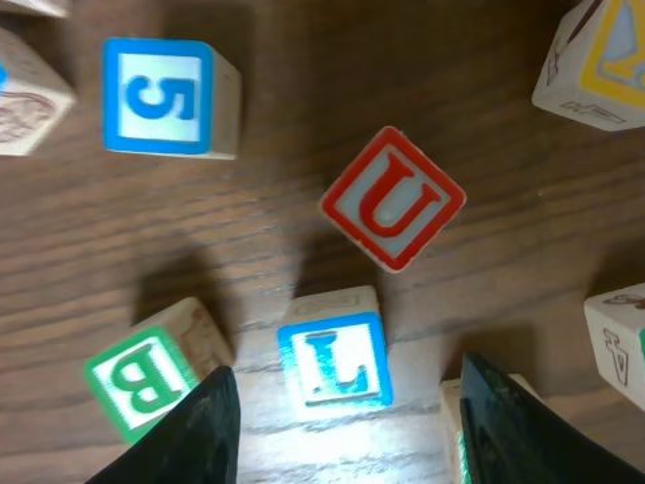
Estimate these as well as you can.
[request] What distance is the point at [243, 371] from the camera at? Use centimeters.
[reply] around 16.2 centimetres
[request] The point at [418, 231] is how far from the camera? Use centimeters.
[reply] around 11.9 centimetres
[request] Camera distance of the point at [468, 98]? Use centimeters.
[reply] around 14.3 centimetres
[request] Depth of the point at [578, 164] from the viewer? Use centimeters.
[reply] around 14.4 centimetres
[request] At what distance from the camera does the point at [586, 366] appear? Use centimeters.
[reply] around 15.3 centimetres
[request] How far is the point at [333, 330] from where the picture was taken? Use centimeters.
[reply] around 12.5 centimetres
[request] How far back from the lens is the point at [578, 207]? Use centimeters.
[reply] around 14.6 centimetres
[request] How far apart, point to point, are the point at [418, 231] and the point at [578, 164]? Use centimeters.
[reply] around 6.9 centimetres
